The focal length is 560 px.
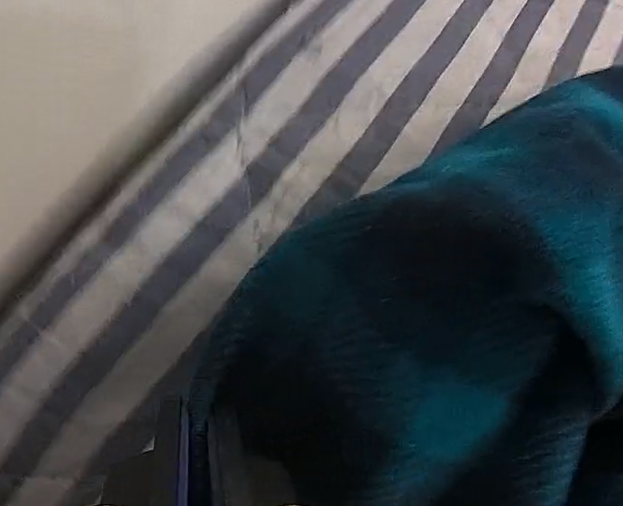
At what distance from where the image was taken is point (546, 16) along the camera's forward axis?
0.169 m

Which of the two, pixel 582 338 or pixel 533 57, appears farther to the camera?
pixel 533 57

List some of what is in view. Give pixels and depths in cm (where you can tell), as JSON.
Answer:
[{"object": "garment", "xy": [588, 361], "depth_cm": 11.4}, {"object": "striped sheet", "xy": [362, 45]}]

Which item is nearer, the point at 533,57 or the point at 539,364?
the point at 539,364

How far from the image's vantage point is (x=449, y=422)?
115 millimetres

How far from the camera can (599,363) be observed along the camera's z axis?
11.2cm

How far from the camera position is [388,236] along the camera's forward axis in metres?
0.128

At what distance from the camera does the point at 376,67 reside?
159 mm

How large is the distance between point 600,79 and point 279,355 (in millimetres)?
136

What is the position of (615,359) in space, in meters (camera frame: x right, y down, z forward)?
(0.072, 0.023, 0.113)

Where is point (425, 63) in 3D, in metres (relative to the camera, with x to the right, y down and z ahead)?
(0.036, -0.056, 0.159)

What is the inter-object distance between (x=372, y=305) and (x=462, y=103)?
7.0 cm

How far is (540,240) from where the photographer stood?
117 millimetres

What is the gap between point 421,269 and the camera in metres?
0.125

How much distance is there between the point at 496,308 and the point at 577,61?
3.87 inches

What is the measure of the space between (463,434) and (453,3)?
134 mm

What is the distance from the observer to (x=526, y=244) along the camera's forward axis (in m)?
0.117
